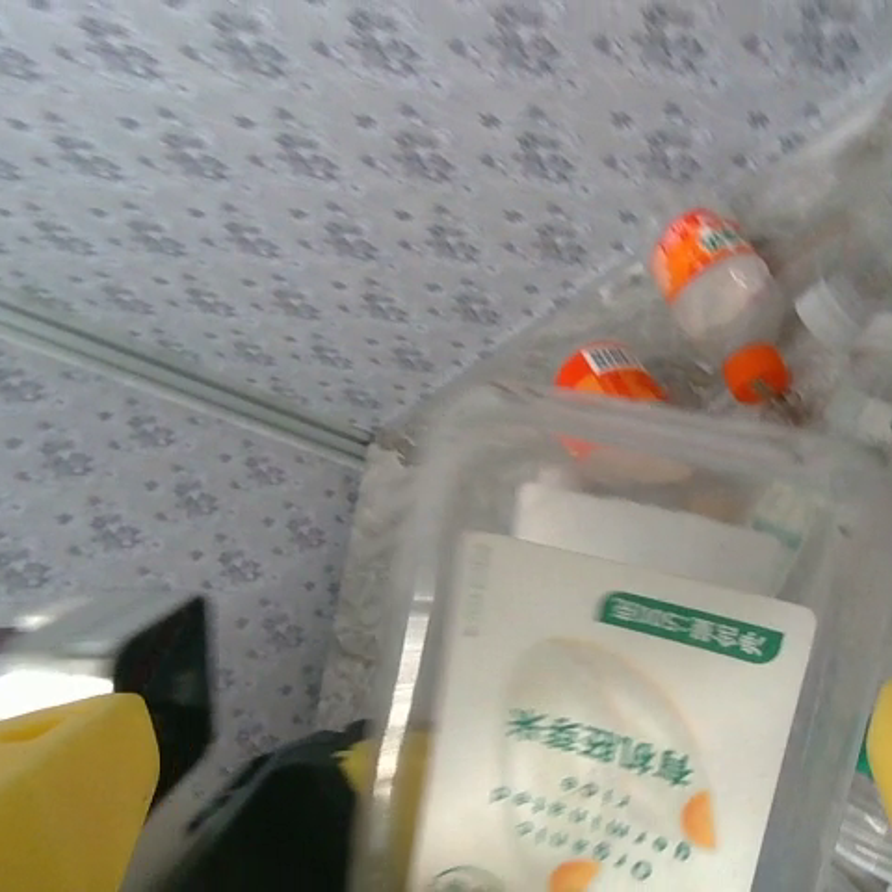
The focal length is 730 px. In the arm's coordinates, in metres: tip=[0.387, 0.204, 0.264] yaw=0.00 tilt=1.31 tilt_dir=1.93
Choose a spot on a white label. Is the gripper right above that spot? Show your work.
White label: pixel (619, 697)
Where the gripper would land: (777, 781)
Error right in the picture ~ -0.014 m
Error up in the picture ~ 0.014 m
Picture right, in the arm's axes = (cos(yaw), sin(yaw)) = (cos(0.00), sin(0.00)) = (1.000, 0.000)
Picture up, in the arm's axes = (-sin(yaw), cos(yaw)) = (0.000, 1.000)
Move = error right * picture right + error up * picture up = -0.014 * (1.000, 0.000) + 0.014 * (0.000, 1.000) = (-0.014, 0.014) m
Goal = tip + move = (0.387, 0.204) + (-0.014, 0.014) = (0.373, 0.218) m
Distance to move = sqrt((-0.014)**2 + 0.014**2) = 0.01980 m
Lined up (within 0.02 m)? 0.01980 < 0.02, so yes
